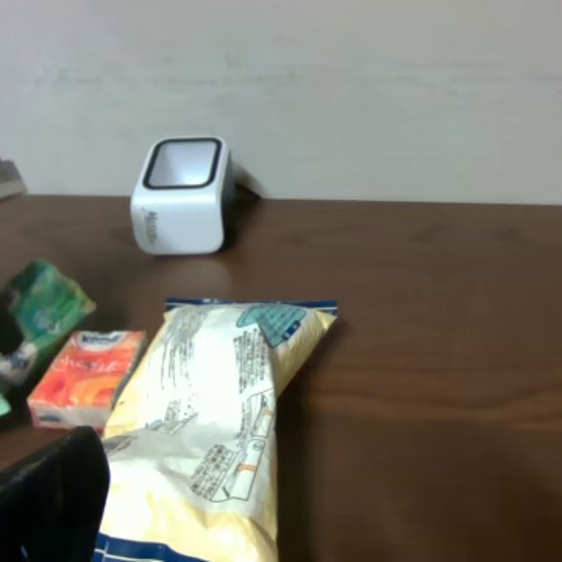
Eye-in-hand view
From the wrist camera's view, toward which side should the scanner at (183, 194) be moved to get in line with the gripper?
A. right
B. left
A
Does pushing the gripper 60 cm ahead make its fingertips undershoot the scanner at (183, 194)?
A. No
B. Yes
A
